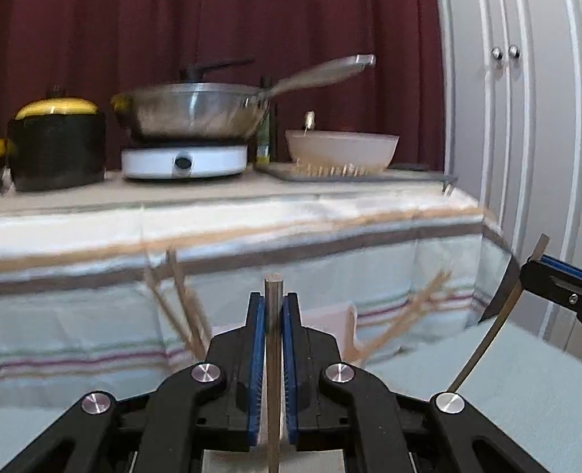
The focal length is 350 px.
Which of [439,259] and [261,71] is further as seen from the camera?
[261,71]

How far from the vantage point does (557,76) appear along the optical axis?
2.229 feet

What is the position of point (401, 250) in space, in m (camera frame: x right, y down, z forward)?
(0.194, 0.026, 0.600)

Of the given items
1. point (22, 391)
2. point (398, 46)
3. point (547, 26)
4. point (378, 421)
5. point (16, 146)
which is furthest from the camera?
point (398, 46)

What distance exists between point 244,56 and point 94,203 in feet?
2.150

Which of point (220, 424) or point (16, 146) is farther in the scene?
point (16, 146)

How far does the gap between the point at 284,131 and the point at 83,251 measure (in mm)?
728

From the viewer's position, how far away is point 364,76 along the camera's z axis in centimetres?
105.1

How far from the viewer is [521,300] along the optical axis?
89.9 centimetres

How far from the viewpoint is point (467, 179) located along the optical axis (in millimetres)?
1085

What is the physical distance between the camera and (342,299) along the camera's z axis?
0.581 m

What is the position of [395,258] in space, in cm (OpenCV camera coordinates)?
(18.3, 3.9, 60.0)

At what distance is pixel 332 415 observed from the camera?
0.071 metres

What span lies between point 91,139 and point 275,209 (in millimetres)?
381

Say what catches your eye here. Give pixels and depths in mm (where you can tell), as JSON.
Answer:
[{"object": "wooden chopstick", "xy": [272, 398]}, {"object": "hotplate", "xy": [212, 162], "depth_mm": 581}, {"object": "striped cloth", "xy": [45, 283], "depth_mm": 410}, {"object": "bowl", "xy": [343, 148], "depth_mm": 611}]

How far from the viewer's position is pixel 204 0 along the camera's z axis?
808 millimetres

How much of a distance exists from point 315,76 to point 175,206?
296 millimetres

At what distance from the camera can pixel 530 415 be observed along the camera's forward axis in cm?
35.6
